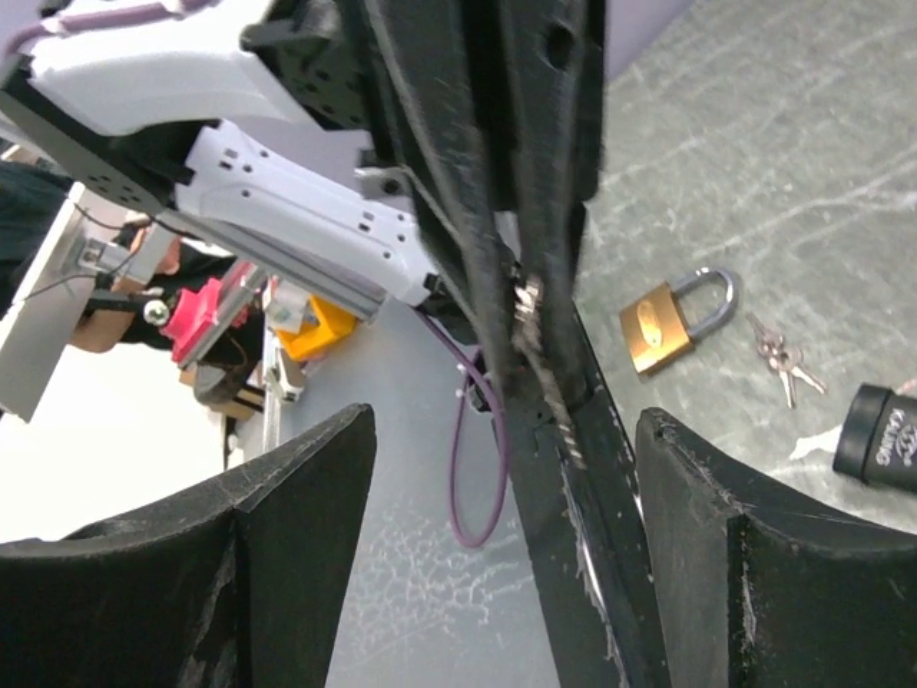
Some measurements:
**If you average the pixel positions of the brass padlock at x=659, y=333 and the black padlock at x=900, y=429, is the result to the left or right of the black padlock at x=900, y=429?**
left

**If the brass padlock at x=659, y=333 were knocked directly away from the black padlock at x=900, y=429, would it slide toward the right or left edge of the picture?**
left

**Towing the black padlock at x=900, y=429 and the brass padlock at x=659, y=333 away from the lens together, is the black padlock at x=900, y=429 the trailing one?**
yes

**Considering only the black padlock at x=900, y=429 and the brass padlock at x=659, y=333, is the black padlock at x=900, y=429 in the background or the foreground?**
the foreground

